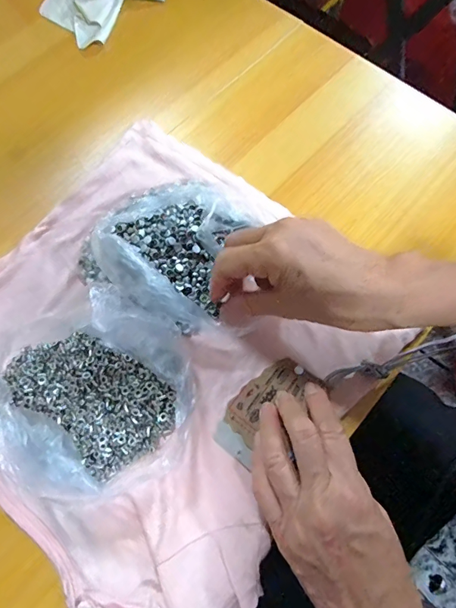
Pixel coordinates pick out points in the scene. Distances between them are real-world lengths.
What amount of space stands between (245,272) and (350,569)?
0.183 m

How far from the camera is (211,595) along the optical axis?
257mm

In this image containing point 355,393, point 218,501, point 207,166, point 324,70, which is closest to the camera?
point 218,501

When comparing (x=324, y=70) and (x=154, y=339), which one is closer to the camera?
(x=154, y=339)

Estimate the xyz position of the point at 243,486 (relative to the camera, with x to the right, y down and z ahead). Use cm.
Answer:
(1.1, 13.1, 28.1)

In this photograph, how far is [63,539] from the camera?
264 mm

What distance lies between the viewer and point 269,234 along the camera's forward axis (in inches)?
10.15

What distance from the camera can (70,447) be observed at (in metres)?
0.261

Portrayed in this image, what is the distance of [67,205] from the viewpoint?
1.140 ft

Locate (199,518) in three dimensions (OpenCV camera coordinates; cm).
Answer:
(-2.0, 14.9, 27.1)

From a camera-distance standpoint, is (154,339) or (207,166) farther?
(207,166)

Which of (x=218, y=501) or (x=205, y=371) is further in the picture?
(x=205, y=371)

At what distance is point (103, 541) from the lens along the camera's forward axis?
0.862 feet

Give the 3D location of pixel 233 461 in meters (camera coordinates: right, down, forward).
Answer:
(0.004, 0.116, 0.287)

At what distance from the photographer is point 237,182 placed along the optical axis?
361mm

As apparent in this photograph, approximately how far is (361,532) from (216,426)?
0.116 meters

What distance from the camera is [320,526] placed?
22.2 centimetres

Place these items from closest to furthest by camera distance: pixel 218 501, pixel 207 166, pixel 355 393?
pixel 218 501, pixel 355 393, pixel 207 166

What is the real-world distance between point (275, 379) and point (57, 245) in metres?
0.216

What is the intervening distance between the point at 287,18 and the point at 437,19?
664mm

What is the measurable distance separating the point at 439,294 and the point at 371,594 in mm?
172

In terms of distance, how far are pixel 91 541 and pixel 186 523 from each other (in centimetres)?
6.5

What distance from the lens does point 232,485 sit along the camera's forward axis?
11.04 inches
